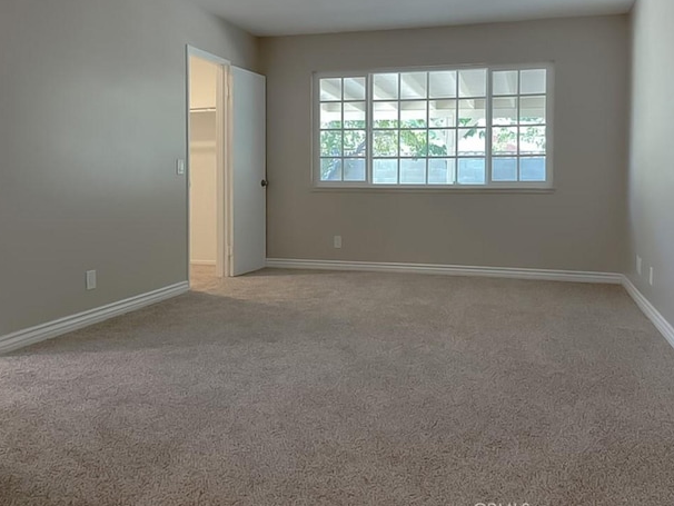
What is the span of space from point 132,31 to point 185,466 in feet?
10.9

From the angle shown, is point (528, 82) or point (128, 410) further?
point (528, 82)

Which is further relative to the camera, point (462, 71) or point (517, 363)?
point (462, 71)

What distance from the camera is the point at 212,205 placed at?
6.66 metres

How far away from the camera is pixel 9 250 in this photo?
10.8 ft

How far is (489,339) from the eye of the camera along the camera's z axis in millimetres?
3519

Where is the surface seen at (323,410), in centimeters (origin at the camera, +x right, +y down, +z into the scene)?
(-5, 60, 242)

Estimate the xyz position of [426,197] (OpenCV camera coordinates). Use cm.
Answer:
(85, -53, 610)

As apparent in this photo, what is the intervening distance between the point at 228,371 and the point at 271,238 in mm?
3736

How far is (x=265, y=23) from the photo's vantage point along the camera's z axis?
581cm

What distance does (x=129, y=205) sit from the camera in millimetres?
4347

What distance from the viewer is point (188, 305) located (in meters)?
4.54

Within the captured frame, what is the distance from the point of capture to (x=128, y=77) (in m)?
4.30

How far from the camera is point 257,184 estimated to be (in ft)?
20.8

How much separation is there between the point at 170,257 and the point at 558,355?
2955 millimetres

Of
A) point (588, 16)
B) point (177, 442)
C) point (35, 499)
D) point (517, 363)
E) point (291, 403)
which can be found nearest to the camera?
point (35, 499)

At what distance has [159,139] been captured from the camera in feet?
15.4

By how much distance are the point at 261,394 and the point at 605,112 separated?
4352 millimetres

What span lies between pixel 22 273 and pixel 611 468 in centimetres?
294

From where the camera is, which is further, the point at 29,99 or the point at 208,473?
the point at 29,99

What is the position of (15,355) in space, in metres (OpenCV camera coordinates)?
(-1.61, 0.51, 3.22)

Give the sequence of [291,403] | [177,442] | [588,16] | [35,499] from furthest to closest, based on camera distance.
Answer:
1. [588,16]
2. [291,403]
3. [177,442]
4. [35,499]

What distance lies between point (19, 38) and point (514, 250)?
431cm
